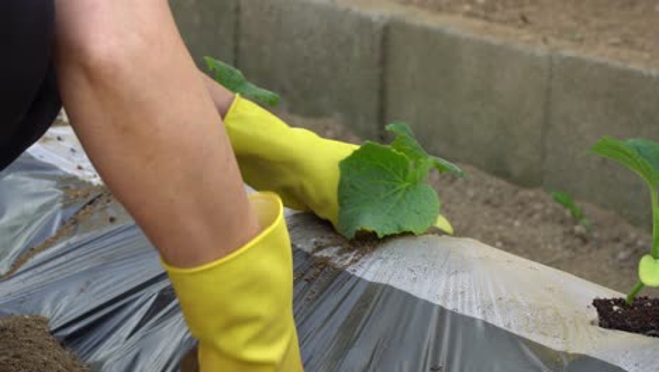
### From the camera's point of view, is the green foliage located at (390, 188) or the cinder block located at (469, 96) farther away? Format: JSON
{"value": "cinder block"}

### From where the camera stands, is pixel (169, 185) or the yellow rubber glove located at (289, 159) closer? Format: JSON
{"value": "pixel (169, 185)"}

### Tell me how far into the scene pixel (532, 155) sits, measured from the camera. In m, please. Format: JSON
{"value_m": 2.56}

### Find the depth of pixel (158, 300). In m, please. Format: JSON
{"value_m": 1.81}

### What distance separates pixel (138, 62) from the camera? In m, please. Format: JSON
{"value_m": 1.36}

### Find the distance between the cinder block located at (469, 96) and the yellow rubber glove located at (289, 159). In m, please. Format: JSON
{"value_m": 0.76}

